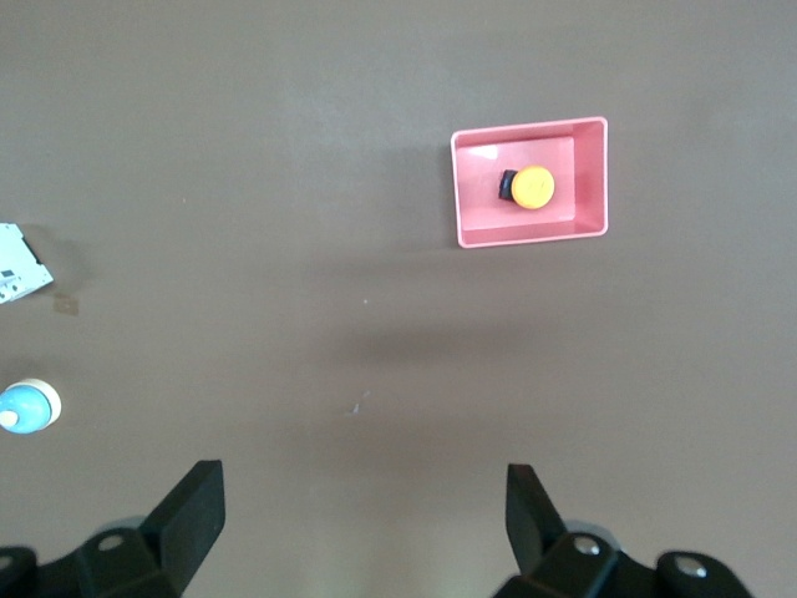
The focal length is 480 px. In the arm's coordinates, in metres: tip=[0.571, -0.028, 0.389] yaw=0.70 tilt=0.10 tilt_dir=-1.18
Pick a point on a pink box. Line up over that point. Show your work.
Pink box: pixel (563, 146)
Going straight down, the gripper lands at: (398, 281)
Gap right in the image ≈ 0.176 m
Gap up in the image ≈ 0.146 m
Image right, in the arm's axes = (cos(yaw), sin(yaw)) = (cos(0.70), sin(0.70)) = (0.765, 0.644)
Image up, in the arm's axes = (-sin(yaw), cos(yaw)) = (-0.644, 0.765)
Move = gap right × image right + gap up × image up = 0.176 × (0.765, 0.644) + 0.146 × (-0.644, 0.765) = (0.041, 0.225) m
Goal = tip + move = (0.571, -0.028) + (0.041, 0.225) = (0.612, 0.197) m
Distance to move = √(0.041² + 0.225²) = 0.229 m
Lined up before the move (within 0.02 m)? 0.229 ≥ 0.02, so no
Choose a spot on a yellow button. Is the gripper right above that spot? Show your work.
Yellow button: pixel (532, 183)
Going straight down, the gripper lands at: (398, 281)
Gap right in the image ≈ 0.125 m
Gap up in the image ≈ 0.105 m
Image right, in the arm's axes = (cos(yaw), sin(yaw)) = (cos(0.70), sin(0.70)) = (0.765, 0.644)
Image up, in the arm's axes = (-sin(yaw), cos(yaw)) = (-0.644, 0.765)
Move = gap right × image right + gap up × image up = 0.125 × (0.765, 0.644) + 0.105 × (-0.644, 0.765) = (0.028, 0.161) m
Goal = tip + move = (0.571, -0.028) + (0.028, 0.161) = (0.599, 0.133) m
Distance to move = √(0.028² + 0.161²) = 0.163 m
Lined up (within 0.02 m)? 0.163 ≥ 0.02, so no
